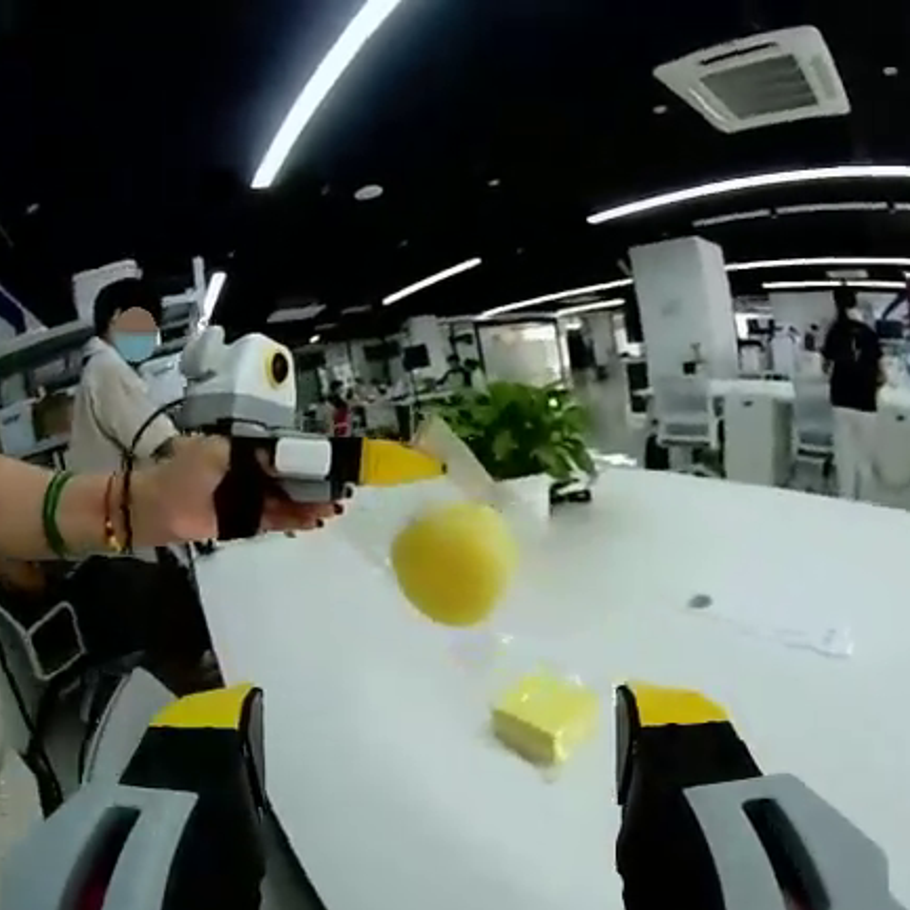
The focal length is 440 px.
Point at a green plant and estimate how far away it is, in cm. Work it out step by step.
Location: (522, 429)
Edge pixels: (515, 383), (515, 476)
Span in the image = 476 - 383 = 93 px
Real span ≈ 18.6 cm
Distance from the camera = focal length · real span / span in the image = 440 · 18.6 / 93 = 88.0 cm
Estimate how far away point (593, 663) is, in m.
0.504
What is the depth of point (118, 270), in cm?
182.1
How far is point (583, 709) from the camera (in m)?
0.384
